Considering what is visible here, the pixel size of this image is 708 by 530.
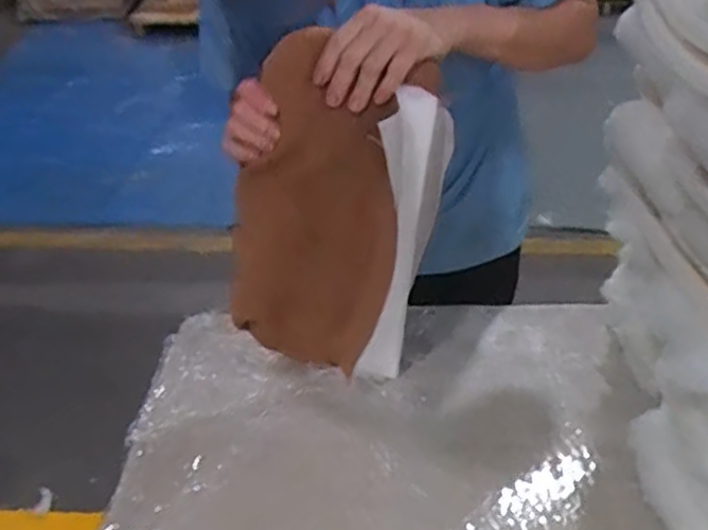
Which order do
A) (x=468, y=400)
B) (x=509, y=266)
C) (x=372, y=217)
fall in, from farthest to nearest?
(x=509, y=266) > (x=468, y=400) > (x=372, y=217)

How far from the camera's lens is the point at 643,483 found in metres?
0.783

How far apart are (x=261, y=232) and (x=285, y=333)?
0.160 meters

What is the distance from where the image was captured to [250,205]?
0.845 metres

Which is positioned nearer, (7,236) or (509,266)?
(509,266)

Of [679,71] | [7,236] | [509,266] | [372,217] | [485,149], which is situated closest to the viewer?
[679,71]

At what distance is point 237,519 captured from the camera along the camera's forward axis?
2.550 ft

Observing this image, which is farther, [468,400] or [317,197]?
[468,400]

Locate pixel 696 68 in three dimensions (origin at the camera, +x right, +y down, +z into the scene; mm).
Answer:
(288, -165, 603)

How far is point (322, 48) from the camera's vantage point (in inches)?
30.12

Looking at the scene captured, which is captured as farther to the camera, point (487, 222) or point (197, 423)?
point (487, 222)

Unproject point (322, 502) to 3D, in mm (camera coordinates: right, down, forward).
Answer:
(-35, 266, 802)

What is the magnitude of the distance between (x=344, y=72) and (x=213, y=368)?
0.425 meters

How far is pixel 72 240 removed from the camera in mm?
2651

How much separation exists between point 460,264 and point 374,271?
310 mm

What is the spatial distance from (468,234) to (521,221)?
0.318ft

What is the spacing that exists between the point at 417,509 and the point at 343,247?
0.311 meters

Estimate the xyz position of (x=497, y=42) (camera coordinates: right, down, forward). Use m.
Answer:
(0.156, -0.241, 0.781)

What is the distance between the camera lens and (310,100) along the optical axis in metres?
0.786

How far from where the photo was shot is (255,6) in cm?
99.7

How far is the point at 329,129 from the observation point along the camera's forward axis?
79.1 cm

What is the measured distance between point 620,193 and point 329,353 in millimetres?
422

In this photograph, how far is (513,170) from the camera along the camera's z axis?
1084mm
